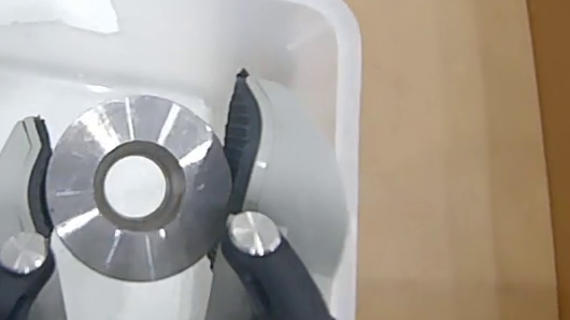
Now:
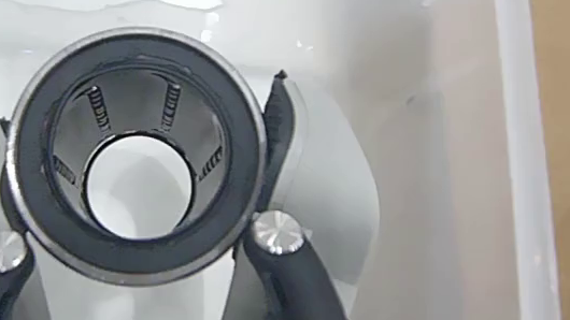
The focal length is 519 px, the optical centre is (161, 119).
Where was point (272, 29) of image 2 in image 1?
[164, 52]
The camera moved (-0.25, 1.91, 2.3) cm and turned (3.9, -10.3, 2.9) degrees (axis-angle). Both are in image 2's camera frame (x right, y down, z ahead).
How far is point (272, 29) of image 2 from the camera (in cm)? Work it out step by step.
In image 1: (164, 52)
Lens distortion: small
Without the rotation = (164, 52) rotated by (-3.9, 10.3, -2.9) degrees = (256, 84)
Shift in y = 84 − 29 = 55 px
Pixels from centre = 84 − 119 = -35 px
Depth = (focal length × move down − pixels from centre × move ahead) ÷ shift = (519 × 1.91 − (-35) × 2.3) ÷ 55 = (991.29 − (-80.5)) ÷ 55 = 1071.79 ÷ 55 = 19.5 cm
